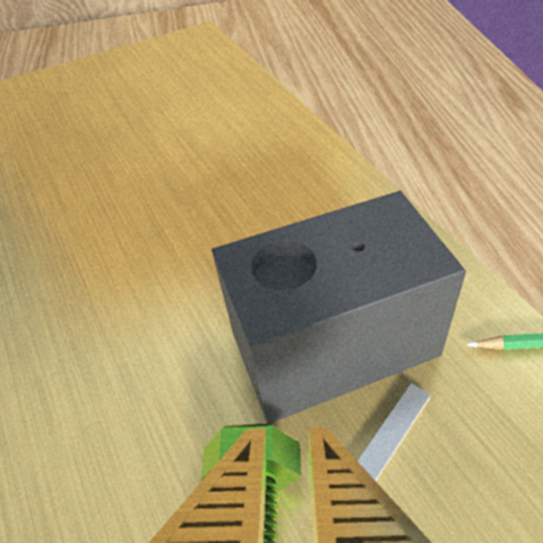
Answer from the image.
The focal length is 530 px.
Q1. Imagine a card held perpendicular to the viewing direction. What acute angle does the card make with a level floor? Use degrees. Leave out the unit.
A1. 41

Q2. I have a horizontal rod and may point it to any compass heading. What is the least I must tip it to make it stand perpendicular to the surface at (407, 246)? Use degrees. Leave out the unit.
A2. 90

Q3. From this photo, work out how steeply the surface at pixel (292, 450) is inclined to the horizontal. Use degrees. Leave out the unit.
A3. 60

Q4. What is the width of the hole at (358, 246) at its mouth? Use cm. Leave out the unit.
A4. 0.5

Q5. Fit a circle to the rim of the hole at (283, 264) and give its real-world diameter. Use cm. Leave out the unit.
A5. 2.5

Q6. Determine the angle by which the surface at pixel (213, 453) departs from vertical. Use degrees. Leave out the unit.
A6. 30

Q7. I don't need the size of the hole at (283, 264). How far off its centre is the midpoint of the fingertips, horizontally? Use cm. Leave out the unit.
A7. 7.9

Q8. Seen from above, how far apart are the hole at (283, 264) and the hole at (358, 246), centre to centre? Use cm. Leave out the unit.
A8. 2.9

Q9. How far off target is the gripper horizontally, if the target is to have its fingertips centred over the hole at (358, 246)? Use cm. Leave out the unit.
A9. 9.0

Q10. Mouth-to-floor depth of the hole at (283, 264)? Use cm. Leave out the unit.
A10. 0.8

